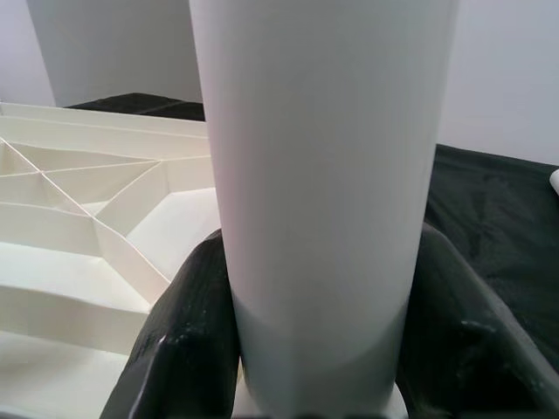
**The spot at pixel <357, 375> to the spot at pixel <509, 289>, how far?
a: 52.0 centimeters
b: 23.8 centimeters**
b

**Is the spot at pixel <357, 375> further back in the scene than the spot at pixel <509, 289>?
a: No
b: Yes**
a

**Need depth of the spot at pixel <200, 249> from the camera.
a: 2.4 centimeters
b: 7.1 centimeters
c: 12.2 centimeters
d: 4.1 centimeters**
b

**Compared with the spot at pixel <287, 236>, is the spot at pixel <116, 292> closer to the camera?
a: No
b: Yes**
a

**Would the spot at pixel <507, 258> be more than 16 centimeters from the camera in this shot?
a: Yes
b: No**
a

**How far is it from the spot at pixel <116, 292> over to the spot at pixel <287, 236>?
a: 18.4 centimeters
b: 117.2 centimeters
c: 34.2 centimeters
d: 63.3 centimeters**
a

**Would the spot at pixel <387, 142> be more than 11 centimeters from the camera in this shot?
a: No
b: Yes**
a

